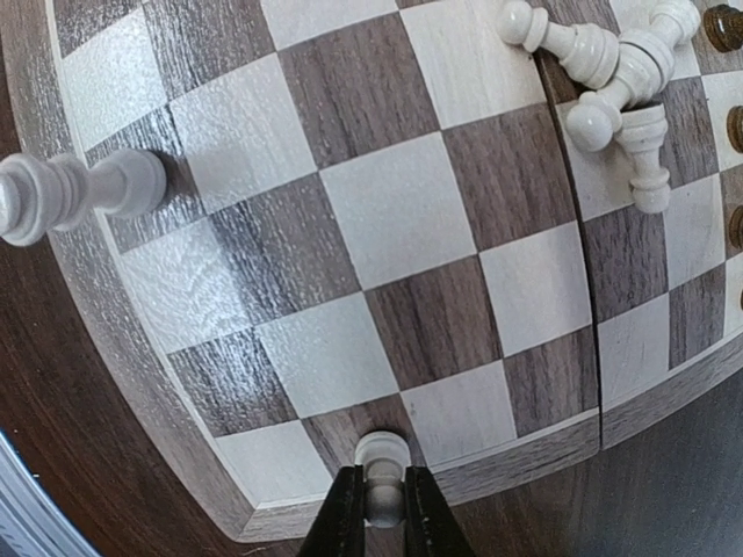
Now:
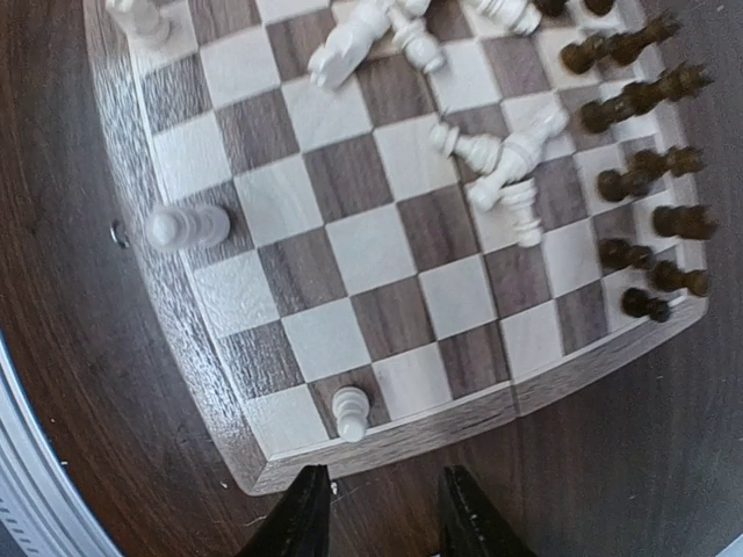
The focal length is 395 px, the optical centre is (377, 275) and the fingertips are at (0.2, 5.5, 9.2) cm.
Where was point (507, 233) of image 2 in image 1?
[615, 189]
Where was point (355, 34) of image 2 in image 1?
out of view
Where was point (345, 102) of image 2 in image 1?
out of view
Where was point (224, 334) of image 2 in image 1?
[175, 348]
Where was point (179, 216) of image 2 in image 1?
[25, 176]
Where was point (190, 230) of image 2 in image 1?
[58, 196]
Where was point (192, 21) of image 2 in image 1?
out of view
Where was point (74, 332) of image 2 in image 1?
[17, 330]
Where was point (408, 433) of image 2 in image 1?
[450, 480]
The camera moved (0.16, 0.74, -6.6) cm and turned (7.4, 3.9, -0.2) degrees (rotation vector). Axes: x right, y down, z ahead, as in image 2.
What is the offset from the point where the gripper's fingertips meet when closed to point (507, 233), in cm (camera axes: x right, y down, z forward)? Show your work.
Same point in image 1: (615, 189)
Lens distortion: too large to triangulate
Estimated depth ≈ 16.2 cm
Right of the camera ≈ 5.6 cm
Down from the camera ≈ -1.8 cm
Offset = (right, down, depth) − fingertips = (5.6, -1.8, 16.2) − (0.2, 5.5, 9.2) = (5.4, -7.3, 7.0) cm
Between the fingers? no
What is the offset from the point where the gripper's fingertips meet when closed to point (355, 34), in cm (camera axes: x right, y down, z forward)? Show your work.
Same point in image 1: out of view, so can't triangulate
Estimated depth ≈ 12.9 cm
Right of the camera ≈ -0.8 cm
Down from the camera ≈ -9.1 cm
Offset = (right, down, depth) − fingertips = (-0.8, -9.1, 12.9) − (0.2, 5.5, 9.2) = (-1.0, -14.6, 3.7) cm
Between the fingers? no
